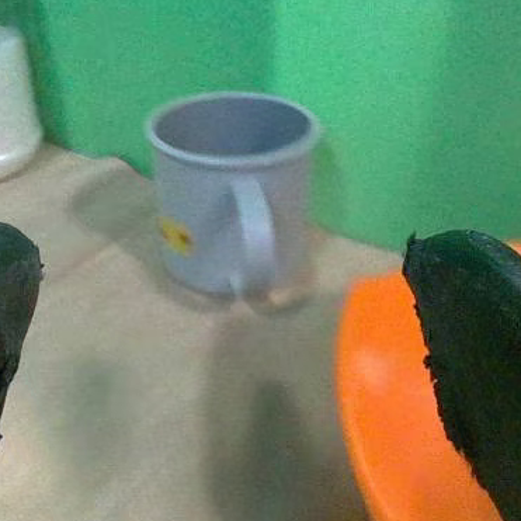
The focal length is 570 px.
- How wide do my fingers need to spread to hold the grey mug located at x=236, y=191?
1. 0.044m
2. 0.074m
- 2
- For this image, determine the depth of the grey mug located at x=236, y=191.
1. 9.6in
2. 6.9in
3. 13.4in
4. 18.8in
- 1
